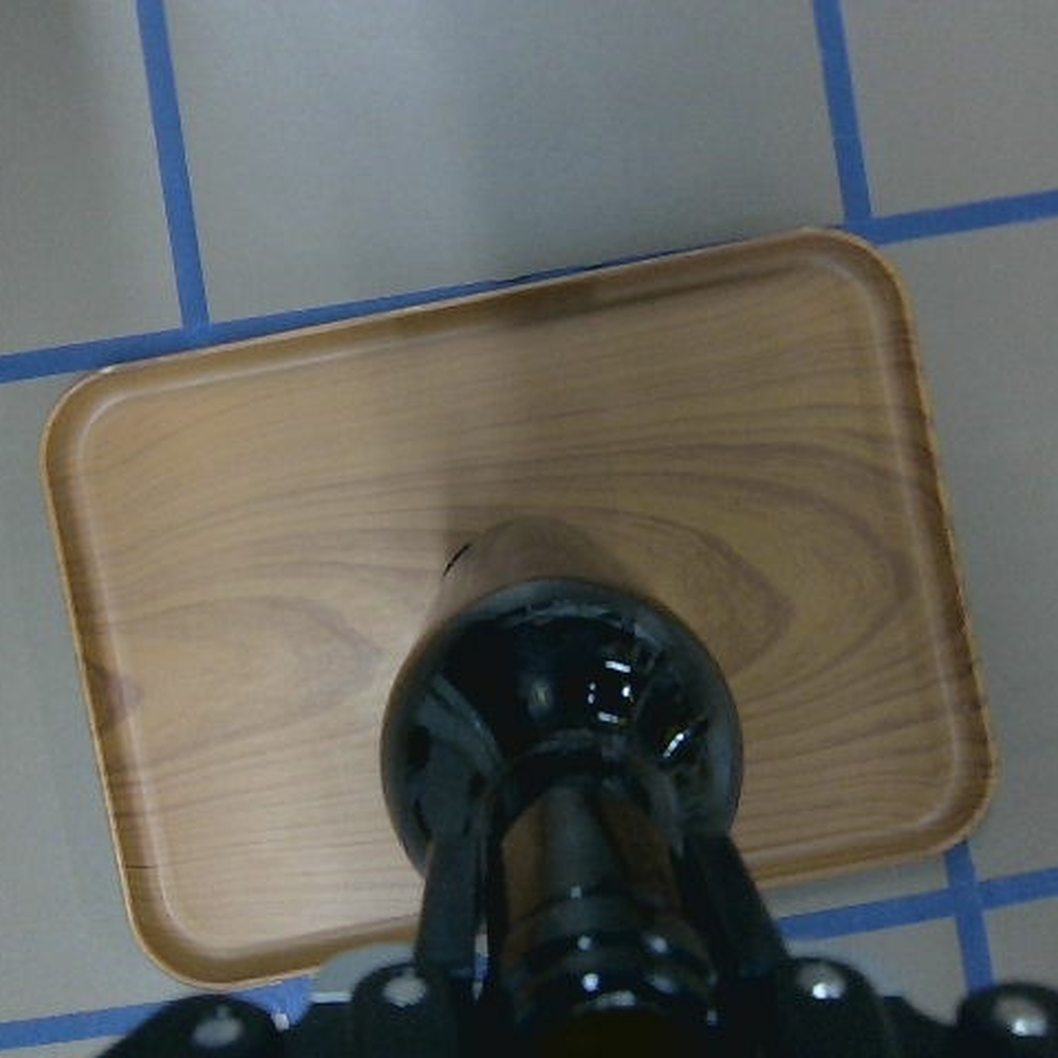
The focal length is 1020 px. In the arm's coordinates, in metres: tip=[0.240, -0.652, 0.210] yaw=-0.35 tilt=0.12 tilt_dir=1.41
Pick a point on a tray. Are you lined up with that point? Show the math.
Tray: at (713, 408)
Going straight down, the gripper lands at: (580, 898)
Gap right in the picture ≈ 0.060 m
Gap up in the picture ≈ 0.104 m
Picture right, in the arm's axes = (cos(yaw), sin(yaw)) = (cos(-0.35), sin(-0.35)) = (0.939, -0.343)
Picture up, in the arm's axes = (-sin(yaw), cos(yaw)) = (0.343, 0.939)
Move = gap right * picture right + gap up * picture up = 0.060 * (0.939, -0.343) + 0.104 * (0.343, 0.939) = (0.092, 0.077) m
Goal = tip + move = (0.240, -0.652) + (0.092, 0.077) = (0.332, -0.575) m
Length of the move = sqrt(0.092^2 + 0.077^2) = 0.120 m
Lined up (within 0.02 m)? 0.120 >= 0.02, so no
